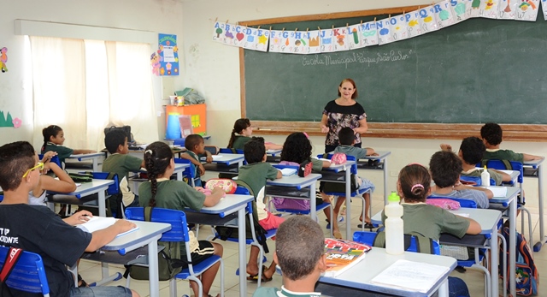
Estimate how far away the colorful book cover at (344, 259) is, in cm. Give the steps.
Edges: (325, 248), (371, 248)
Actual size ≈ 18.9 cm
Apparent size = 371 − 325 = 46 px
Focal length ≈ 590 px
Distance = focal length × actual size ÷ apparent size = 590 × 18.9 ÷ 46 = 242.4 cm
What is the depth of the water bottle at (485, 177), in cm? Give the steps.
Edges: (485, 165), (485, 186)
Actual size ≈ 14.3 cm
Apparent size = 186 − 165 = 21 px
Distance = focal length × actual size ÷ apparent size = 590 × 14.3 ÷ 21 = 401.8 cm
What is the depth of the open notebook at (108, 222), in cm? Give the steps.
Edges: (82, 223), (137, 229)
Actual size ≈ 27.8 cm
Apparent size = √((137 − 82)² + (229 − 223)²) = 55 px
Distance = focal length × actual size ÷ apparent size = 590 × 27.8 ÷ 55 = 298.2 cm
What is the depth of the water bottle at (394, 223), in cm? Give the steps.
Edges: (392, 192), (394, 254)
Actual size ≈ 26.3 cm
Apparent size = √((394 − 392)² + (254 − 192)²) = 62 px
Distance = focal length × actual size ÷ apparent size = 590 × 26.3 ÷ 62 = 250.3 cm
